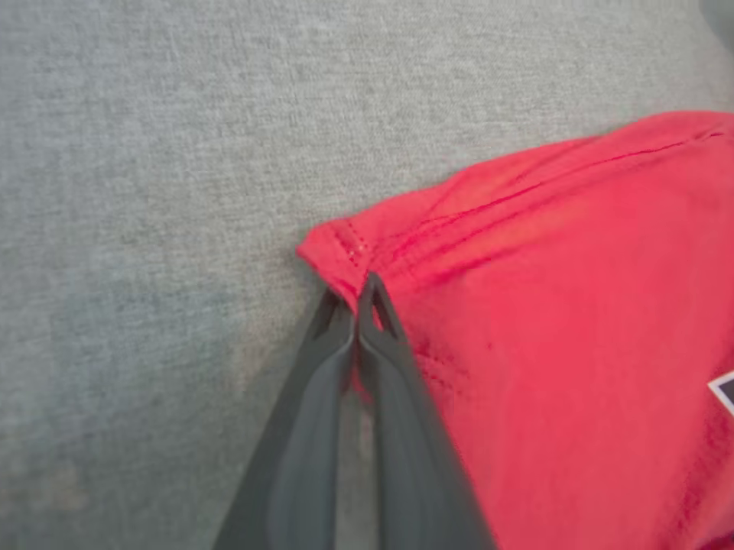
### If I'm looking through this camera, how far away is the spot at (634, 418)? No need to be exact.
Approx. 13 centimetres

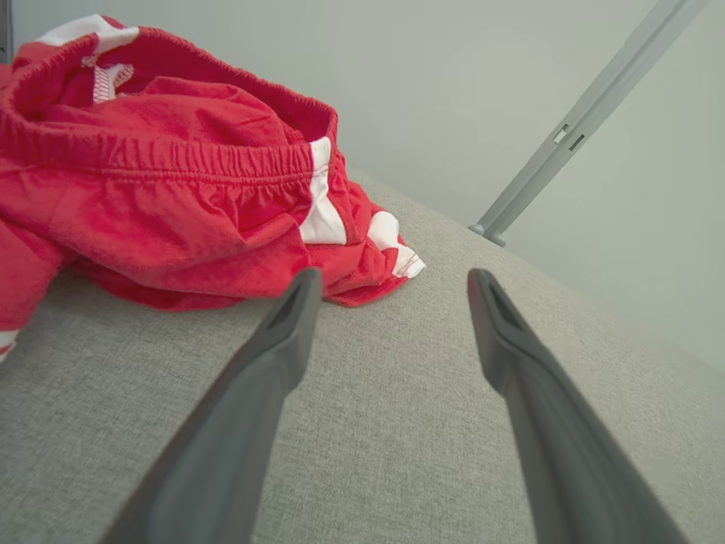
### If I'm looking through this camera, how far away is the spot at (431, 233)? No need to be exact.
Approx. 36 centimetres

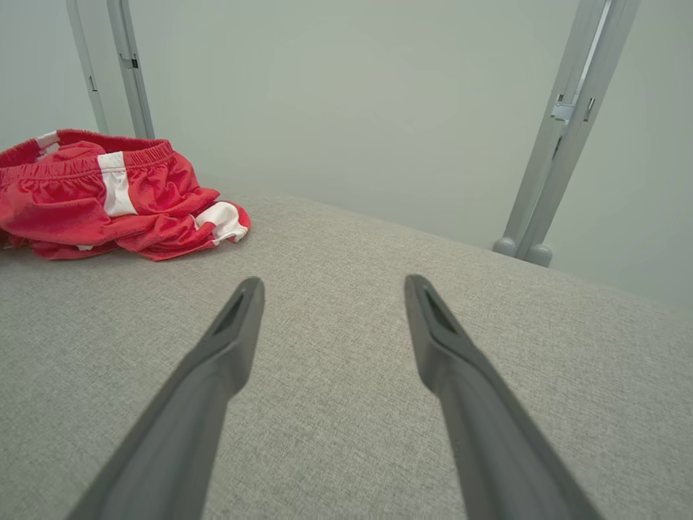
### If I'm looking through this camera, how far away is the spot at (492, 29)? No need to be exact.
Approx. 56 centimetres

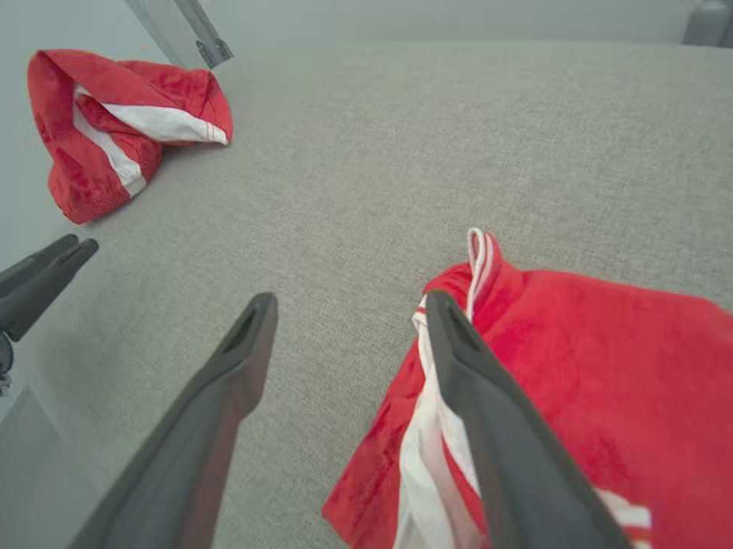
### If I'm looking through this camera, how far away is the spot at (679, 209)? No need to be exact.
Approx. 20 centimetres

